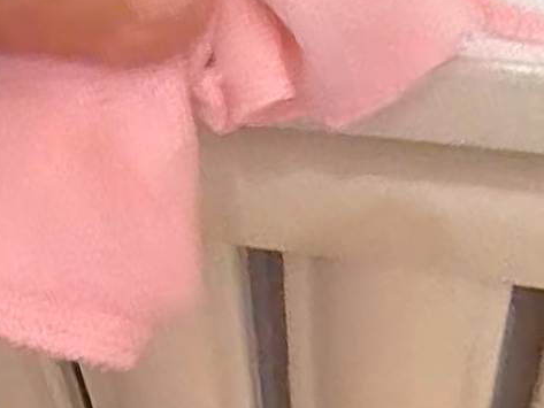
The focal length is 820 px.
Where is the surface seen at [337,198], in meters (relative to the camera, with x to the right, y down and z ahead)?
(0.017, -0.002, 0.209)

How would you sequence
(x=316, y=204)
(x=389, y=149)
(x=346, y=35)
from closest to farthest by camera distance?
(x=346, y=35), (x=389, y=149), (x=316, y=204)

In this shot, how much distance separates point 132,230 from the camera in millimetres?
152

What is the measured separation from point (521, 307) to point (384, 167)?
9.0 centimetres

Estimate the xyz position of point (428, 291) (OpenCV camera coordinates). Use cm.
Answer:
(4.5, 2.5, 23.9)

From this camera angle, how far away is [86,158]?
151 millimetres

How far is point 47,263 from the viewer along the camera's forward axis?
0.149 meters

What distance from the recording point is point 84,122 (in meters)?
0.150

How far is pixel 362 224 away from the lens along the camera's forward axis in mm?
215

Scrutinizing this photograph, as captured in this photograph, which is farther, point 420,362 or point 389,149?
point 420,362

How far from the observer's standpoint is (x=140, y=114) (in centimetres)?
15.0

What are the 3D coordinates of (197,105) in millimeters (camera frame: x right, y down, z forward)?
(-14, -18, 150)

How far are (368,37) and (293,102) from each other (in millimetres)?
19

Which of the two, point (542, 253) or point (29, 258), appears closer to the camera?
point (29, 258)

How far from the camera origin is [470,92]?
0.145 metres

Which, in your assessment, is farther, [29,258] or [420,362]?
[420,362]

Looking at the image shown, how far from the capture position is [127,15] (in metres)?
0.136

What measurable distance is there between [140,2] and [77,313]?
0.056 metres

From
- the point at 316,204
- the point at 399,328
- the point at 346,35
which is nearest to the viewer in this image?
the point at 346,35

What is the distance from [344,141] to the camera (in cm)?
19.1

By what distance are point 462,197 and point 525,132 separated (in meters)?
0.049

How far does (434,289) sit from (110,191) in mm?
118

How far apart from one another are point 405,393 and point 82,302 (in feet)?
0.553
